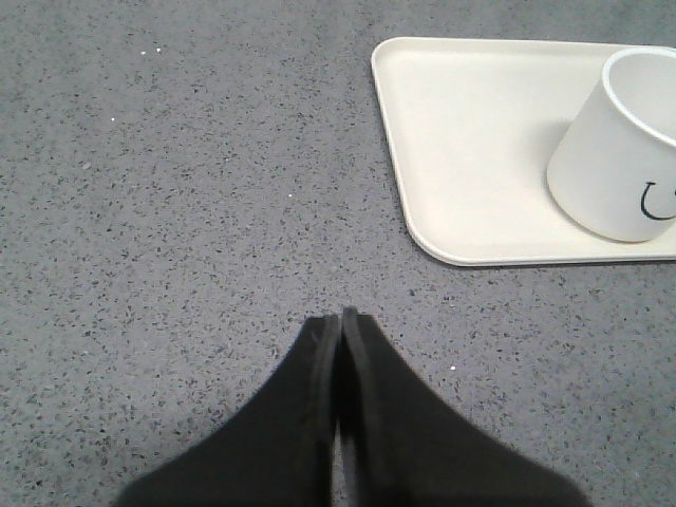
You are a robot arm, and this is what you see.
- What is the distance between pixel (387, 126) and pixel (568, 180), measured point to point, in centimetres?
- 12.4 cm
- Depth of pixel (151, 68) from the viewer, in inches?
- 15.4 in
